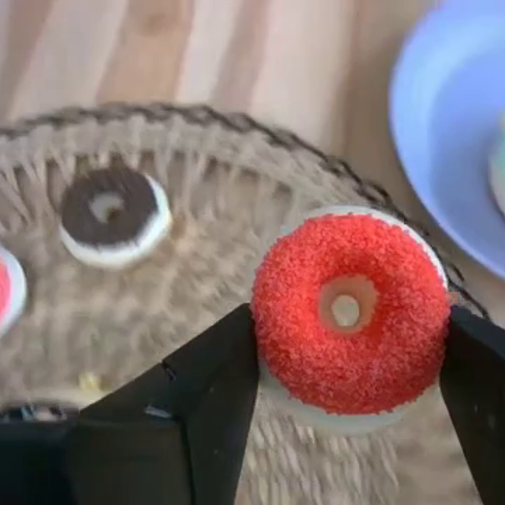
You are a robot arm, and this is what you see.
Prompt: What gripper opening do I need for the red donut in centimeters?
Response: about 4.1 cm

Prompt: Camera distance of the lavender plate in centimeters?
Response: about 26.3 cm

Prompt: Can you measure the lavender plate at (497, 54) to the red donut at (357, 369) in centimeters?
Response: about 24.2 cm

